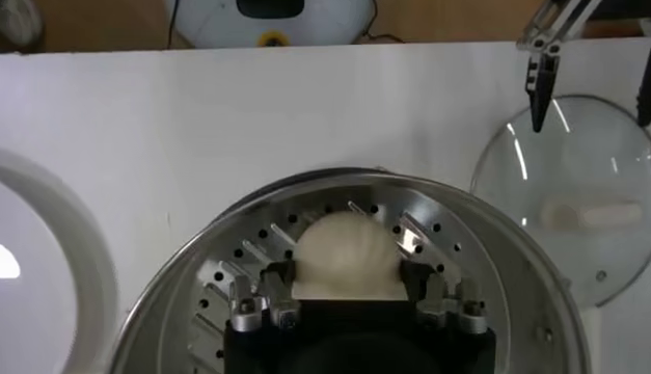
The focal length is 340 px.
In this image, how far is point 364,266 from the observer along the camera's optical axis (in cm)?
22.6

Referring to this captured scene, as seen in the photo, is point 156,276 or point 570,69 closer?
point 156,276

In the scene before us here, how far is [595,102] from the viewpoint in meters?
0.430

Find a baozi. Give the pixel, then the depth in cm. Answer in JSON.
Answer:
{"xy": [344, 255], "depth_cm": 22.7}

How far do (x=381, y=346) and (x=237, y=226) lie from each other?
144 mm

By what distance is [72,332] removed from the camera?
364mm

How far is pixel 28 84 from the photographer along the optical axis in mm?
360

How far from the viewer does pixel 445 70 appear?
0.407 meters

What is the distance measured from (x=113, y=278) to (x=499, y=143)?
48.2 centimetres

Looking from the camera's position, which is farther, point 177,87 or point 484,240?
point 177,87

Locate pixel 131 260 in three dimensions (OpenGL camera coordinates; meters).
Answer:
(-0.218, -0.082, -0.383)

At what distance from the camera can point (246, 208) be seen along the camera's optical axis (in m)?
0.184

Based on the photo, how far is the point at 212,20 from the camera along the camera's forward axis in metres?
0.829

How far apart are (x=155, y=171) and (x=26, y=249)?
0.152m

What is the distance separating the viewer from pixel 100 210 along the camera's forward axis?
0.376 meters

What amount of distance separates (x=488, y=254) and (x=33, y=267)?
1.480 feet

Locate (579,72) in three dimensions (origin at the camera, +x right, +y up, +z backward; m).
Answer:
(0.327, 0.147, -0.426)

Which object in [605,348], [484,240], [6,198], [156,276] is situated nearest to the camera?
[156,276]
